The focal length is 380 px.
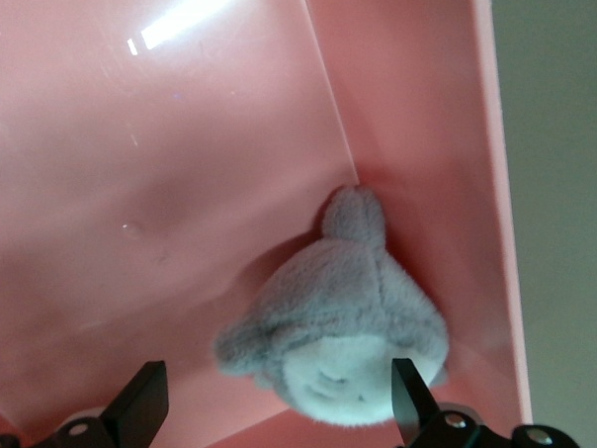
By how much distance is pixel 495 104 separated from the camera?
9.0 cm

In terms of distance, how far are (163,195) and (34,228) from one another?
0.057 metres

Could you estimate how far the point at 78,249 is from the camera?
0.176 metres

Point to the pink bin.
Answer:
[185, 186]

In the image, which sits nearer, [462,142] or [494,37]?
[462,142]

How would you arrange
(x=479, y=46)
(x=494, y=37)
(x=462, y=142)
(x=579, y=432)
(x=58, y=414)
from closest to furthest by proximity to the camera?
(x=479, y=46) → (x=462, y=142) → (x=494, y=37) → (x=58, y=414) → (x=579, y=432)

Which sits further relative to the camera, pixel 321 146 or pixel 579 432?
pixel 579 432

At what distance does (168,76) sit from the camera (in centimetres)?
15.8

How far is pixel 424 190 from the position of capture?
137mm

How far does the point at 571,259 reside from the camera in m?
0.253

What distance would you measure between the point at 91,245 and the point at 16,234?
0.030 m

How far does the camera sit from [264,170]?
0.182 metres

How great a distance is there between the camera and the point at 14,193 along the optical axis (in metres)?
0.162

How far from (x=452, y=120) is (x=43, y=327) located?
202mm

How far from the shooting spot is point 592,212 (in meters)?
0.241

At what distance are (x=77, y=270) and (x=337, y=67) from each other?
150 mm

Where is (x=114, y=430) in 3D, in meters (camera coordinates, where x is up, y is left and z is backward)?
(-0.061, 0.054, -0.112)

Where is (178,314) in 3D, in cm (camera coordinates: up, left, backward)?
(-4.8, 6.3, -20.0)
